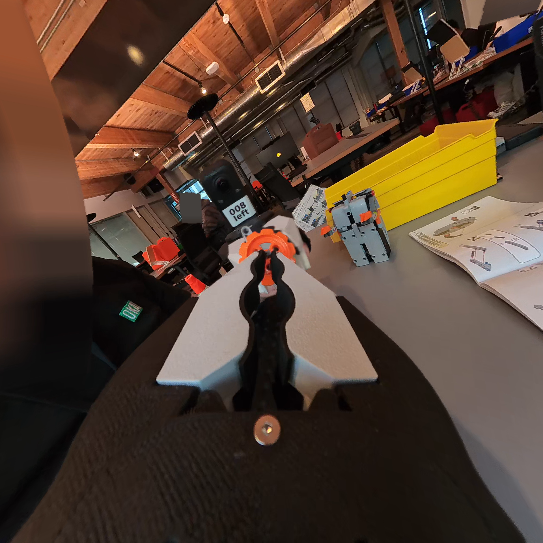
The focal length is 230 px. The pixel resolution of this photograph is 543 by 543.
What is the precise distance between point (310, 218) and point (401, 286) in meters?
1.393

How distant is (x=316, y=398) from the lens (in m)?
0.059

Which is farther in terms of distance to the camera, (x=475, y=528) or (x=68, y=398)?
(x=68, y=398)

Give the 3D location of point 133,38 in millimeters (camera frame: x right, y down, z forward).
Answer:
(-1491, -2521, 2463)

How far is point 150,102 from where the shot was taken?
4.205 m

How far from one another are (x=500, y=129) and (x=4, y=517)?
94.8 cm

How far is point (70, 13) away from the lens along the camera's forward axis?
2.205m

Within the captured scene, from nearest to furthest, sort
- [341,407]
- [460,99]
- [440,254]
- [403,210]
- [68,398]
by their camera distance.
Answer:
[341,407] → [68,398] → [440,254] → [403,210] → [460,99]

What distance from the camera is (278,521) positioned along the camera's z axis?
39mm

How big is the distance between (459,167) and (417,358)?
348mm

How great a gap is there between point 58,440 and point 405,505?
304 millimetres

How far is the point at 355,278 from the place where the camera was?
0.386 m

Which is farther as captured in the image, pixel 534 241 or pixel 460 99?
pixel 460 99

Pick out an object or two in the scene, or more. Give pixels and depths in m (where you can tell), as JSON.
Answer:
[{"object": "grey model", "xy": [361, 232], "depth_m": 0.372}, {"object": "orange wheel", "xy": [267, 247]}]

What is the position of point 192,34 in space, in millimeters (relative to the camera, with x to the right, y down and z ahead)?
(-1261, -3782, 3634)

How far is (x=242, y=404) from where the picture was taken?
264mm

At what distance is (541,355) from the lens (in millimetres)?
172

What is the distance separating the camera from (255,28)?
4661mm
